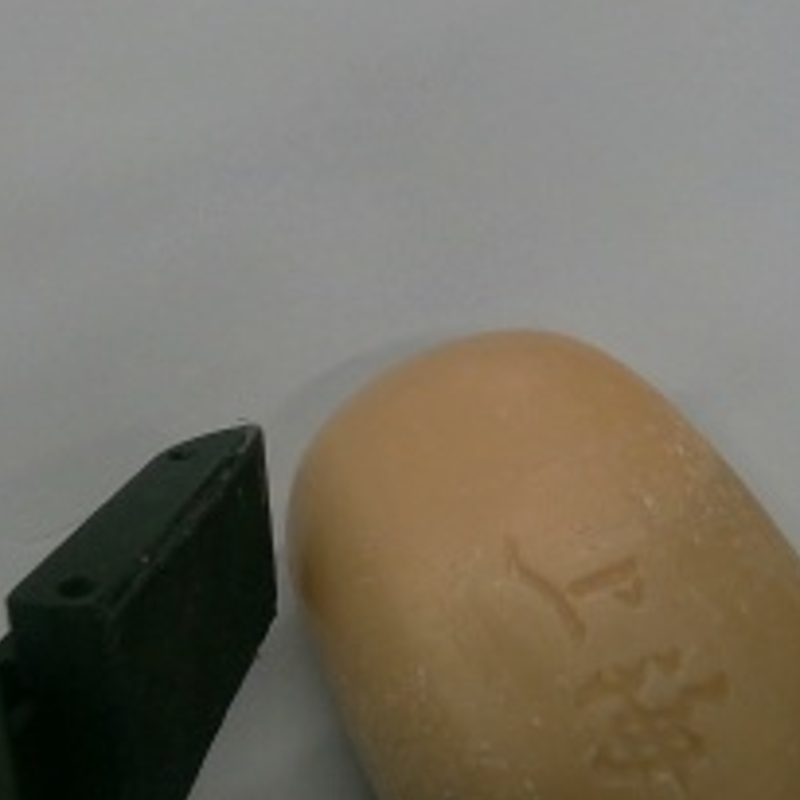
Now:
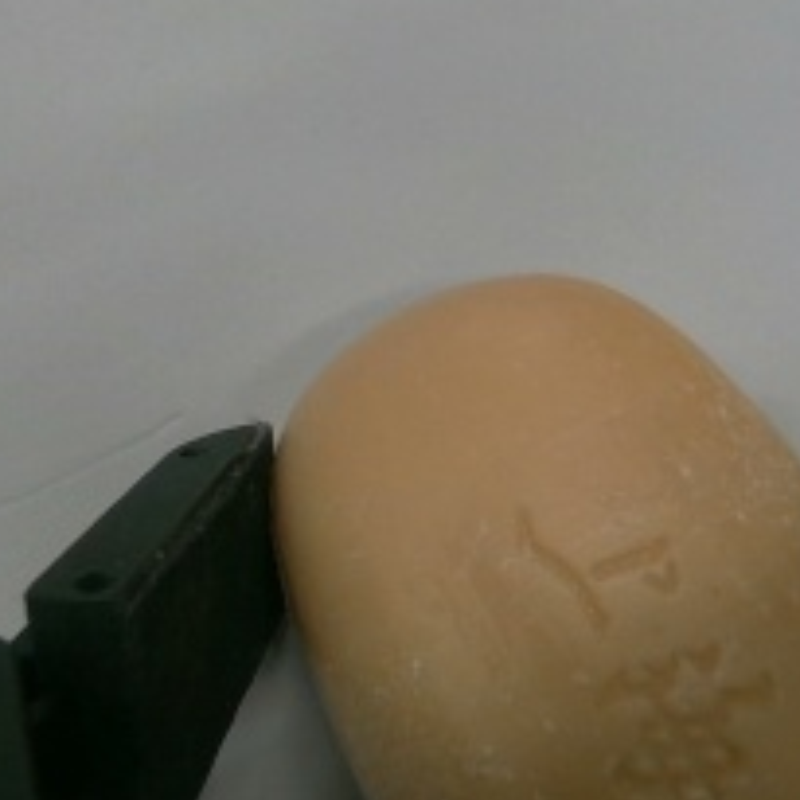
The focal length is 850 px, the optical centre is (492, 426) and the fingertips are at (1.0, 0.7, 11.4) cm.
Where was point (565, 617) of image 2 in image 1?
[548, 629]
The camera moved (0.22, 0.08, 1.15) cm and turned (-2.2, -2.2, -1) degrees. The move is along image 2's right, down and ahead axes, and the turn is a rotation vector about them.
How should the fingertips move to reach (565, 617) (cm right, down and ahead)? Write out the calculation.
Match in image 1: (548, 629)
Lens distortion: small
Corrected for the turn = (548, 629) rotated by (2.2, 2.2, 1) degrees = (577, 597)
Shift in y = 597 − 617 = -20 px
Pixels from centre = 597 − 426 = 171 px
Depth = (focal length × move down − pixels from centre × move ahead) / shift = (850 × 0.08 − 171 × 1.15) / (-20) = (68 − 196.65) / (-20) = -128.65 / (-20) = 6.4 cm
Right of the camera = (x − centre x) × depth / focal length = (565 − 492) × 6.4 / 850 = 0.5 cm
Down from the camera = (y − centre y) × depth / focal length = (617 − 426) × 6.4 / 850 = 1.4 cm
Offset = (right, down, depth) − fingertips = (0.5, 1.4, 6.4) − (1.0, 0.7, 11.4) = (-0.5, 0.7, -5.0) cm
Between the fingers? maybe
